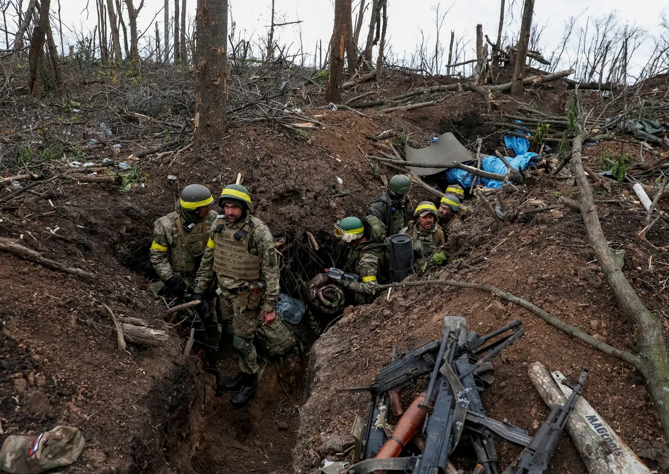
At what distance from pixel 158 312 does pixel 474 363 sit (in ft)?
9.71

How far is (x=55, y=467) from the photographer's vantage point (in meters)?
2.64

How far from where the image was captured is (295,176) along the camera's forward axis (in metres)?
6.59

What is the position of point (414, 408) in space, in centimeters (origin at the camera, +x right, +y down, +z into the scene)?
(46, 99, 264)

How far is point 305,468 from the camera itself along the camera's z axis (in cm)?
302

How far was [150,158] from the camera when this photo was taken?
6773mm

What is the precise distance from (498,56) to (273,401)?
11.3 meters

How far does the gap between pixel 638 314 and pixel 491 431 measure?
48.9 inches

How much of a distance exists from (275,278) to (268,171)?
2.25 m

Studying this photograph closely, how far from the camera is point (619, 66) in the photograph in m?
12.1

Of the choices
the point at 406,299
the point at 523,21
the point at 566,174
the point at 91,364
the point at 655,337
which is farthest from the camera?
the point at 523,21

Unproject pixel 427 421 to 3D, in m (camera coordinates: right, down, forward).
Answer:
(0.50, 1.00, 2.48)

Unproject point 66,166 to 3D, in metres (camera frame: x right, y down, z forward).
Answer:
(-3.66, -0.97, 6.26)

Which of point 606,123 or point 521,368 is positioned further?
point 606,123

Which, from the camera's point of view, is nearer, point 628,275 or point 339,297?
point 628,275

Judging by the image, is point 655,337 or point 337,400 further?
point 337,400

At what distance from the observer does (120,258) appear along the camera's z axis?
5.33m

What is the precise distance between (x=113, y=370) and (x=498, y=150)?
8.51 m

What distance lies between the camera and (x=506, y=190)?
5992mm

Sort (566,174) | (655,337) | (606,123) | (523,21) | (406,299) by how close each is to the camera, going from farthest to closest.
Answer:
(523,21)
(606,123)
(566,174)
(406,299)
(655,337)

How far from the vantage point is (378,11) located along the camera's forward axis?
45.5 ft

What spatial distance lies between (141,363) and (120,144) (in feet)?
16.4

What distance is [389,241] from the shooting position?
535 centimetres
